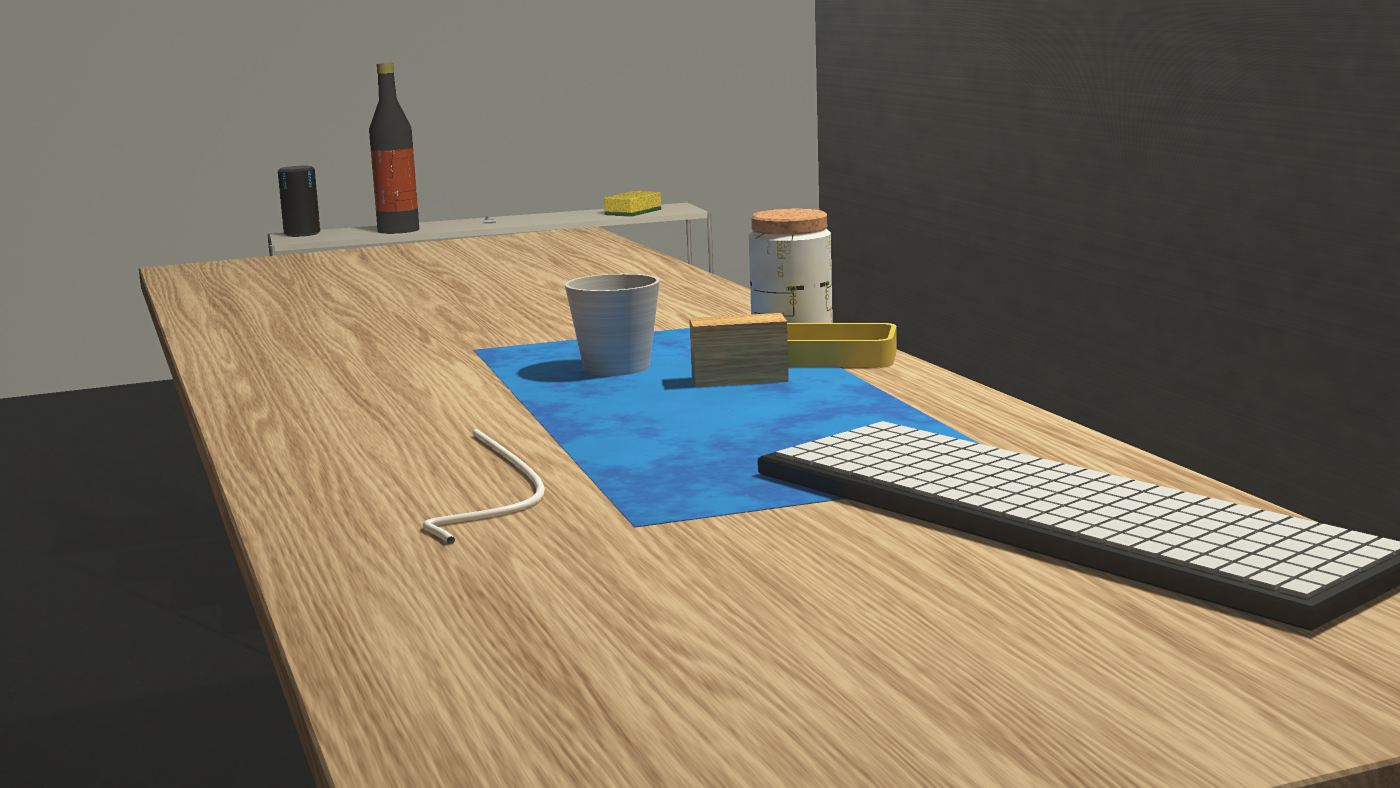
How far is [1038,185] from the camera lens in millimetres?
2013

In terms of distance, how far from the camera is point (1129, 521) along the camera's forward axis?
104.0cm

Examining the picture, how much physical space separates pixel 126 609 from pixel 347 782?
300.2 cm

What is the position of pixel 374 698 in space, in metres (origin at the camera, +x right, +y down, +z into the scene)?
(-0.166, 0.155, 0.869)

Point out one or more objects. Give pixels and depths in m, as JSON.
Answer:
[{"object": "jar", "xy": [791, 265], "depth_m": 1.617}]

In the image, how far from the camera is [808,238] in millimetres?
1615

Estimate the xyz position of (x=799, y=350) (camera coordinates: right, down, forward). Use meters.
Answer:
(0.090, -0.040, 1.545)

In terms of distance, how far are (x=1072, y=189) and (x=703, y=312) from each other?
1.527 feet

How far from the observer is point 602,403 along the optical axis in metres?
1.45

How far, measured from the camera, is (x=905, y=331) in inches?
93.84

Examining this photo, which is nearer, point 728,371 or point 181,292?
point 728,371

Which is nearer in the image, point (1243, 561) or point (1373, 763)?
point (1373, 763)

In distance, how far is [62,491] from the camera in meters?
4.45

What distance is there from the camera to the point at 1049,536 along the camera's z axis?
1030 mm

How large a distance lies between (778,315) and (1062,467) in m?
0.41

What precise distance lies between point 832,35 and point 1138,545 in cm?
161.5

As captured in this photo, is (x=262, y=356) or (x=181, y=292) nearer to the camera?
(x=262, y=356)

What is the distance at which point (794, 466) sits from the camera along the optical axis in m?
1.20
